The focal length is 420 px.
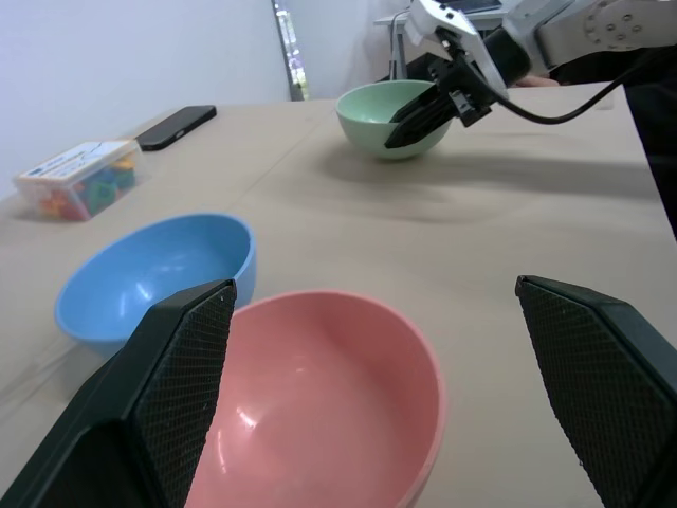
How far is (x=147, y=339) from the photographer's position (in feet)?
0.223

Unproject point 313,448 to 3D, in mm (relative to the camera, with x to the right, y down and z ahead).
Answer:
(-14, 100, 215)

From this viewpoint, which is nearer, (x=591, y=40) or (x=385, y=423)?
(x=385, y=423)

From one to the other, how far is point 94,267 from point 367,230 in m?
0.225

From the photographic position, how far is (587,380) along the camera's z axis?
7.4cm

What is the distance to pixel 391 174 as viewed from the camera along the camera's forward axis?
0.456m

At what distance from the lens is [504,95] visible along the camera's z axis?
0.363m

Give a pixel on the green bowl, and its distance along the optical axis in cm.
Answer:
(370, 111), 53.7 cm

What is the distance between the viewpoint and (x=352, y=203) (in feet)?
1.389

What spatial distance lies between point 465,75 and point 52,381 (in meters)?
0.401

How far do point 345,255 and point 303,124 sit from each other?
373 mm

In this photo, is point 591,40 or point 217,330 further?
point 591,40

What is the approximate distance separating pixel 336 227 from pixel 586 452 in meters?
0.329

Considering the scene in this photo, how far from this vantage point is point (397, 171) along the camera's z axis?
458 mm

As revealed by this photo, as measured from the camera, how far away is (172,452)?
6.5cm

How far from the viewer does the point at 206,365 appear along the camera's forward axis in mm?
81

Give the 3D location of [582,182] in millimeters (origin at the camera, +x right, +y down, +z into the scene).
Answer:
(225, -69, 384)

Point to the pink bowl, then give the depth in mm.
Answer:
(318,402), 234 mm

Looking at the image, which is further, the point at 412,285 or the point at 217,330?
the point at 412,285
